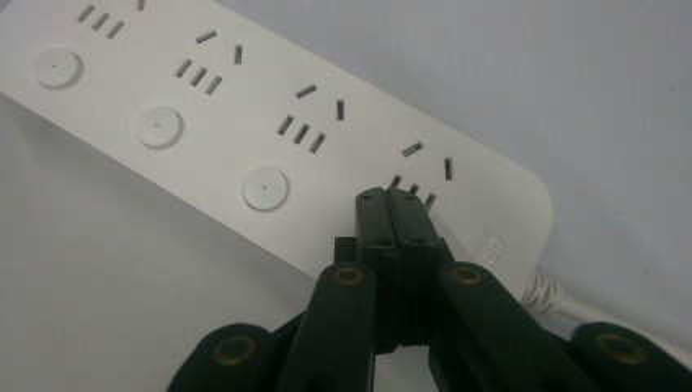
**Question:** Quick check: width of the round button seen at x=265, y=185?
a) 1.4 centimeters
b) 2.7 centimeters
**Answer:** a

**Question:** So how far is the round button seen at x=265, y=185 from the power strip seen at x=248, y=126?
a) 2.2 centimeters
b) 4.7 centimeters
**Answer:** a

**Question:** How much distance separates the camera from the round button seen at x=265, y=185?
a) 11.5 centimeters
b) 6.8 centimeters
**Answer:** a

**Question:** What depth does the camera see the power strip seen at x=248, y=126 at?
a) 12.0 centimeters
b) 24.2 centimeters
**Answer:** a

